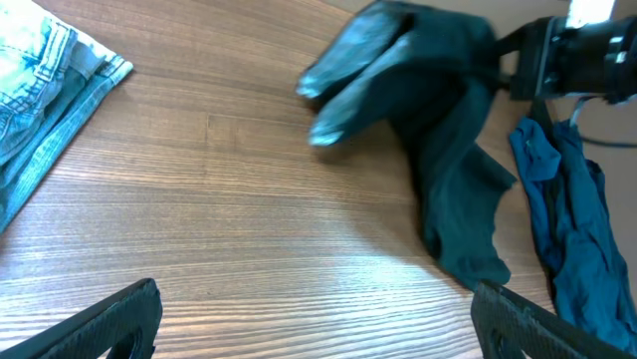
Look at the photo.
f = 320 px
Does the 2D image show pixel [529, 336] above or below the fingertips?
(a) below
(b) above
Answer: (a)
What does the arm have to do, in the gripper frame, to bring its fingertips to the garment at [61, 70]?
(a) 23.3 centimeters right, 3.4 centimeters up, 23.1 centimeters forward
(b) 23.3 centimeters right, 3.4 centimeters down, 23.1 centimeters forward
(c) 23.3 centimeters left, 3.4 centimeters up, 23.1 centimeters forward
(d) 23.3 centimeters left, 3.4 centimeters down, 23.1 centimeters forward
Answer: (c)
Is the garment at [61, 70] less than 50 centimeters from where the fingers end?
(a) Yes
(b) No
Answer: (a)
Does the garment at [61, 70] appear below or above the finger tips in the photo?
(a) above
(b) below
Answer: (a)
